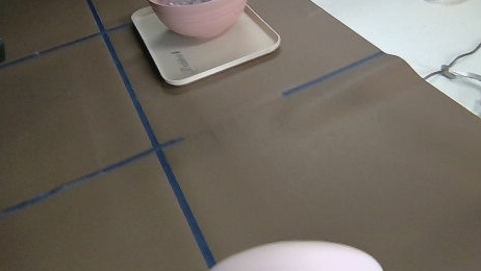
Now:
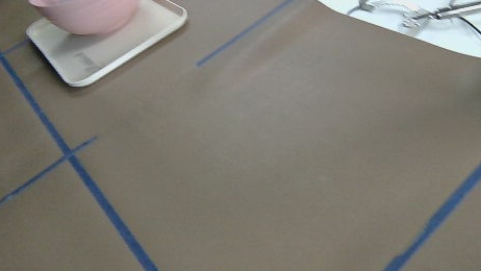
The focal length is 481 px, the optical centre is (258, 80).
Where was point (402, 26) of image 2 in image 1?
[480, 105]
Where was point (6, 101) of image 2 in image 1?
[105, 80]
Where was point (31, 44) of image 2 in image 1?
[134, 29]
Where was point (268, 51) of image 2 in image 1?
[352, 101]
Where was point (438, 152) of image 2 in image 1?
out of view
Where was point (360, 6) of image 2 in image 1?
[442, 72]
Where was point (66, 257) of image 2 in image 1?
[145, 245]
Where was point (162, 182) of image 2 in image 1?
[238, 201]
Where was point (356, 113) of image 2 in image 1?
[426, 187]
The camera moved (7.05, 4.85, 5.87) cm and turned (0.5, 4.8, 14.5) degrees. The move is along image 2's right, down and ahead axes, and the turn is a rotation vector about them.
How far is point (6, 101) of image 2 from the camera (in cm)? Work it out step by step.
Match in image 1: (105, 80)
Lens distortion: small
Without the rotation = (105, 80) rotated by (-0.5, -4.8, -14.5) degrees = (65, 129)
Disparity in x = 65 - 6 = 59 px
Pixels from centre = 65 - 258 = -193 px
Depth = (focal length × move right - pixels from centre × move ahead) / disparity = (481 × 7.05 - (-193) × 5.87) / 59 = (3391.05 - (-1132.91)) / 59 = 4523.96 / 59 = 76.7 cm
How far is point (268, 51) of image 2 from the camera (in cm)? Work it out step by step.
Match in image 1: (352, 101)
Lens distortion: small
Without the rotation = (352, 101) rotated by (-0.5, -4.8, -14.5) degrees = (314, 86)
Disparity in x = 314 - 268 = 46 px
Pixels from centre = 314 - 258 = 56 px
Depth = (focal length × move right - pixels from centre × move ahead) / disparity = (481 × 7.05 - 56 × 5.87) / 46 = (3391.05 - 328.72) / 46 = 3062.33 / 46 = 66.6 cm
